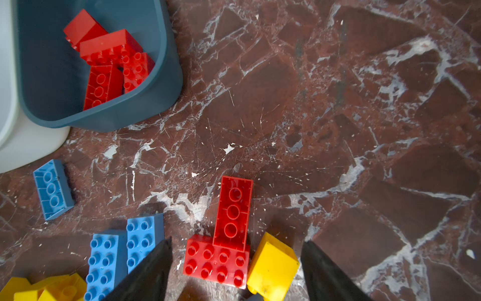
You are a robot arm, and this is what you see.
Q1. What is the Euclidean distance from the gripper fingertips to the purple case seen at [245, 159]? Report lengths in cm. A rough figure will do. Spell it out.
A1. not in this picture

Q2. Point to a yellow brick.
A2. [272, 268]

